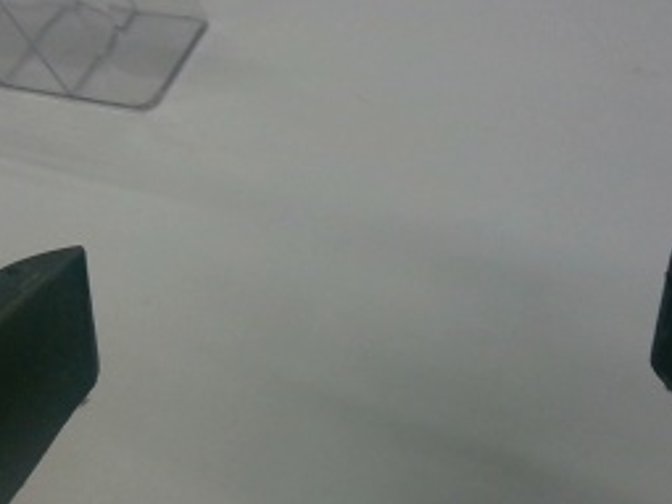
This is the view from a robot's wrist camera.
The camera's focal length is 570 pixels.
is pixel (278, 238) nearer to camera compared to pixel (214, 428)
no
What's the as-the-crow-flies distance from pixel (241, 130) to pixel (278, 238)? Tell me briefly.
About 2.1 inches apart.
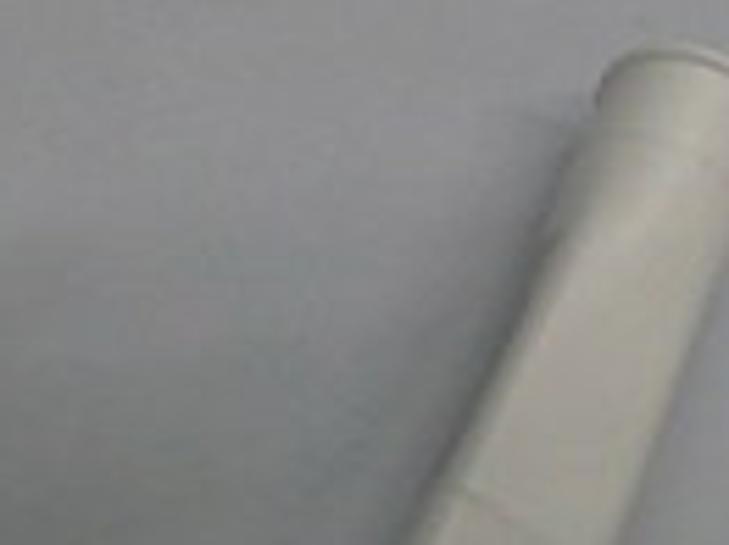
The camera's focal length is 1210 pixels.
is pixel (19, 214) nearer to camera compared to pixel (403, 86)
yes
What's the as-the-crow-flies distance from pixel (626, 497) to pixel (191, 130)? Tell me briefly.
About 3.2 inches apart.
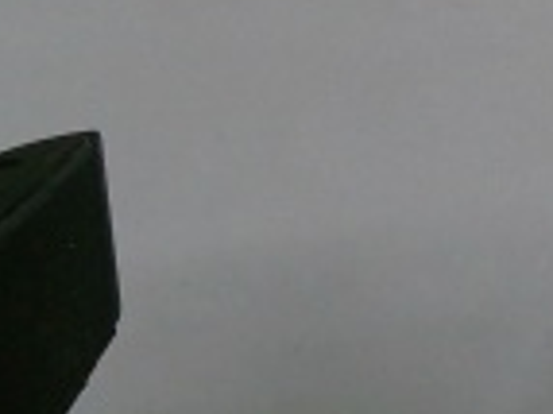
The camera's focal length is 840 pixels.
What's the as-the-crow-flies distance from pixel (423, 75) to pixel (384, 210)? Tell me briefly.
About 1.6 inches apart.
